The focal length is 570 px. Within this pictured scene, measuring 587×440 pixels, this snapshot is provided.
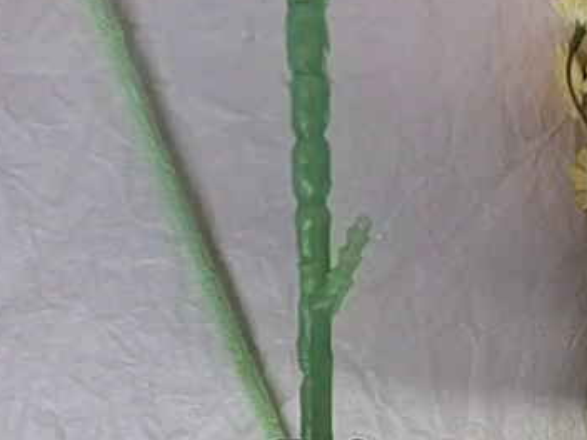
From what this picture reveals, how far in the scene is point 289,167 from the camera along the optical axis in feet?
0.585

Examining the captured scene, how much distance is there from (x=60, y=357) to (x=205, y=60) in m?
0.116

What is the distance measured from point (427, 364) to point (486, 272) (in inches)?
1.28

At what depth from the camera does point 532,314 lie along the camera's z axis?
0.523 feet

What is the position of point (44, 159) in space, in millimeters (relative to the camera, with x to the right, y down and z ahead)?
(-93, -21, 196)

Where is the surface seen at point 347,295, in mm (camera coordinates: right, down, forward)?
(16, 23, 171)

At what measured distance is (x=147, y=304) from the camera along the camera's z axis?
18.2 centimetres

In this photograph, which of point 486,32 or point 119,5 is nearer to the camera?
point 486,32

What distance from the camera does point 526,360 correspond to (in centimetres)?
15.8

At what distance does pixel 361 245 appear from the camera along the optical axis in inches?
6.92

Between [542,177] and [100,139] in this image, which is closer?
[542,177]

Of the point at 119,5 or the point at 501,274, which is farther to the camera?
the point at 119,5

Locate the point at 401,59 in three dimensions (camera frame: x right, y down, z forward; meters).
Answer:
(0.035, -0.052, 0.176)

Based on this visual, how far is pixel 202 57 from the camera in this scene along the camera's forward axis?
19.0 centimetres

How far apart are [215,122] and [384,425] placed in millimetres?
111

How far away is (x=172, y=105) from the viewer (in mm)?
189

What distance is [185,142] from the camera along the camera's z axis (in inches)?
7.35

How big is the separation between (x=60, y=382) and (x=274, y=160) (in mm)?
108

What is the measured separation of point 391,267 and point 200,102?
8.3 cm

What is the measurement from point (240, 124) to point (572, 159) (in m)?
0.108

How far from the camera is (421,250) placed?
0.168m
